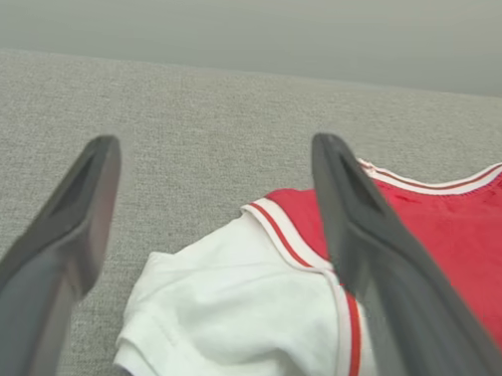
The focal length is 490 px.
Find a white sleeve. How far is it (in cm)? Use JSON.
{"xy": [229, 334], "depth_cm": 18.9}
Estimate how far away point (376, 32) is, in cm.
67.9
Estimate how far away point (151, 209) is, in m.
0.276
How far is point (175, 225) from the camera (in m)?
0.269
